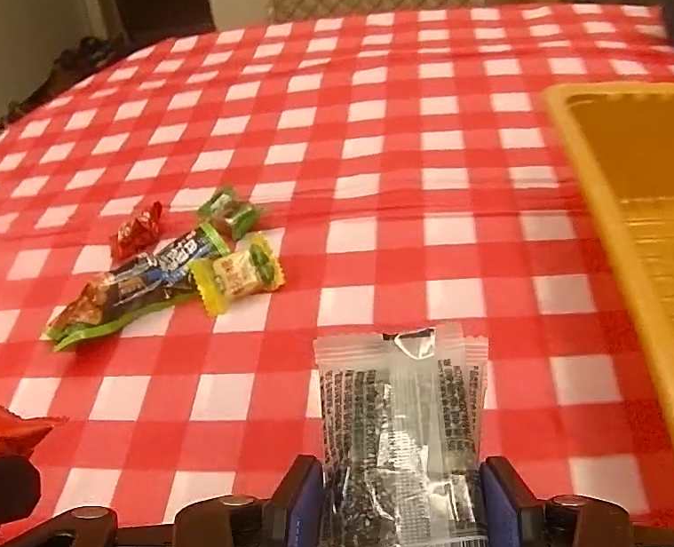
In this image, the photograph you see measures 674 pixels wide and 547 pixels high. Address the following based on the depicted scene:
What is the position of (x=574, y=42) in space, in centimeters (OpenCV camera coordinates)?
(21.1, -21.3, 55.0)

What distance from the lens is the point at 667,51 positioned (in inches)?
20.76

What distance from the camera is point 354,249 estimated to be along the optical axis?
1.194 feet

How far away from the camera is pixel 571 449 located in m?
0.25

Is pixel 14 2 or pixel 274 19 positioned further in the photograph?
pixel 14 2

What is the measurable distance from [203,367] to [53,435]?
8.3 cm

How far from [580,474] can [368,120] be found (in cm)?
32.0

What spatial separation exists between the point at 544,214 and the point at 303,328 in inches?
5.99

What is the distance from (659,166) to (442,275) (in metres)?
0.15

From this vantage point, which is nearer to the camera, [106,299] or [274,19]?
[106,299]

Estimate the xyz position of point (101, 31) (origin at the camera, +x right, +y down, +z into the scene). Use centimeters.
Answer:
(-119.0, -121.0, 302.8)

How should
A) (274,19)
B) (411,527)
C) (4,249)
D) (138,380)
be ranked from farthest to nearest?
(274,19) > (4,249) > (138,380) > (411,527)

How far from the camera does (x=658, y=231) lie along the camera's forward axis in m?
0.34

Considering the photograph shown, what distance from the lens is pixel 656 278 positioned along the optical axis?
1.019 feet

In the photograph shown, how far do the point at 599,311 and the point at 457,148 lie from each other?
0.17 metres

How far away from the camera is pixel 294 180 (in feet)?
1.41

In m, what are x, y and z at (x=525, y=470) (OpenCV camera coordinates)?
(0.073, 0.077, 0.244)

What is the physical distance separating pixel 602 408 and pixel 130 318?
0.24 metres

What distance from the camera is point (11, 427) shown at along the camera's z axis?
0.18m

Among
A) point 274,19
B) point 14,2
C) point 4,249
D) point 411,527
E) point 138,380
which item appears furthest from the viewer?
point 14,2

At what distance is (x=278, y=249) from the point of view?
0.38 m

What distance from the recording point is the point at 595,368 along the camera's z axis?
27.6 centimetres

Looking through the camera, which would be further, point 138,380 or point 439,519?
point 138,380
